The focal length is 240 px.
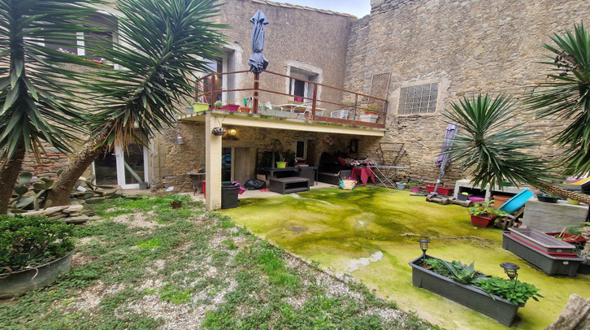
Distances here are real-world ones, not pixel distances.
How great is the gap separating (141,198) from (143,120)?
3.67 meters

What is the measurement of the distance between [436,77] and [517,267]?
8.30 m

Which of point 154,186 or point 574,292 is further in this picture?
point 154,186

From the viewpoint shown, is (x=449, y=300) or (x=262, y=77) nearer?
(x=449, y=300)

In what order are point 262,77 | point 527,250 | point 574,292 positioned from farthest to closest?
1. point 262,77
2. point 527,250
3. point 574,292

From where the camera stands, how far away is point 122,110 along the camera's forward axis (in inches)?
150

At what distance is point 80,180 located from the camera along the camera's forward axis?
20.8 ft

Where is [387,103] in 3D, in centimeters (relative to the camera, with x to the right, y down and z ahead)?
(392, -261, 998)

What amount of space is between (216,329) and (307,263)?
59.7 inches

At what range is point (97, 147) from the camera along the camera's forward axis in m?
3.63

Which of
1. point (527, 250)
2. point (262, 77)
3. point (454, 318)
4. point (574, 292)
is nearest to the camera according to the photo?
point (454, 318)

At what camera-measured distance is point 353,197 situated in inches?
301

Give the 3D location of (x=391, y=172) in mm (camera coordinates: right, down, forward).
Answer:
(4079, 317, 9984)

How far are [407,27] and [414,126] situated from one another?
3.91 metres

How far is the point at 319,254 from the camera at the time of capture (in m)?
3.73

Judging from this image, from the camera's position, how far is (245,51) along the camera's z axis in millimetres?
8342

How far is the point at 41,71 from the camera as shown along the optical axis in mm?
2632

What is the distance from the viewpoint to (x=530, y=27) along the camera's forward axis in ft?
22.2

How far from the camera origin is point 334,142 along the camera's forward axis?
11.4 m

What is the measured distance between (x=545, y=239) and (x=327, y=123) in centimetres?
549

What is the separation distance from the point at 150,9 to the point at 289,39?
616cm

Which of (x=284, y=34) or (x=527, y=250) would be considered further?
(x=284, y=34)

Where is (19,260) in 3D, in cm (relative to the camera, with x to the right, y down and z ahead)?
(-304, 105, 268)
